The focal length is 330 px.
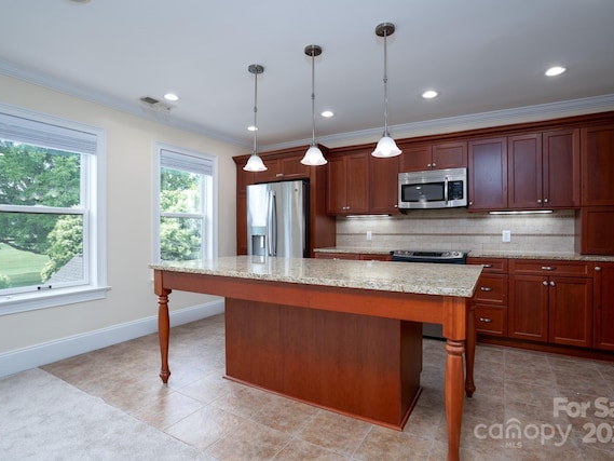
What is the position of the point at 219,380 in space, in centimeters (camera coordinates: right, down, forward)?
(-66, 115, 256)

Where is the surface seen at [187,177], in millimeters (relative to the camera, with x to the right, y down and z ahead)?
(-1536, -681, 4336)

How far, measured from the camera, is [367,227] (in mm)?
4467

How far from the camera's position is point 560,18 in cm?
200

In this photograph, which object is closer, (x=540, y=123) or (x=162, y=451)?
(x=162, y=451)

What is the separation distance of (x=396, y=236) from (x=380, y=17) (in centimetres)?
271

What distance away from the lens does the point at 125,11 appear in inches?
81.0

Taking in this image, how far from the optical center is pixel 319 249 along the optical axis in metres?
4.07

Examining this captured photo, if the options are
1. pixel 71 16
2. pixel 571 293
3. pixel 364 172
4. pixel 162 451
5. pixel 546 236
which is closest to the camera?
pixel 162 451

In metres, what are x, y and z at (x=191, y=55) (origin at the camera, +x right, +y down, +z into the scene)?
(-0.87, -1.33, 2.56)

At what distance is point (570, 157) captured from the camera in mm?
3089

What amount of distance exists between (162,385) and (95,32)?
2.51 metres

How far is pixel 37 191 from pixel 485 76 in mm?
4005

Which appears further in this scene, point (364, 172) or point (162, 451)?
point (364, 172)

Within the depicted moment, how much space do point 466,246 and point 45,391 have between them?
161 inches

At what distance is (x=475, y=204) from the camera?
3.53 m

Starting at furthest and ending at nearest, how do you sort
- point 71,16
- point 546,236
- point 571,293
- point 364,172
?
point 364,172
point 546,236
point 571,293
point 71,16

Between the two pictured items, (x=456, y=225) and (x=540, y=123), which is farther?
(x=456, y=225)

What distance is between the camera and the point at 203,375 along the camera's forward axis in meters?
2.66

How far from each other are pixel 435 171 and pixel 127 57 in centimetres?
311

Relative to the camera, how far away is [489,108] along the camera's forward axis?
3.52 metres

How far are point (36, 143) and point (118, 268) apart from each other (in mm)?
1331

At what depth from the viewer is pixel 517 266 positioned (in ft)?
10.2
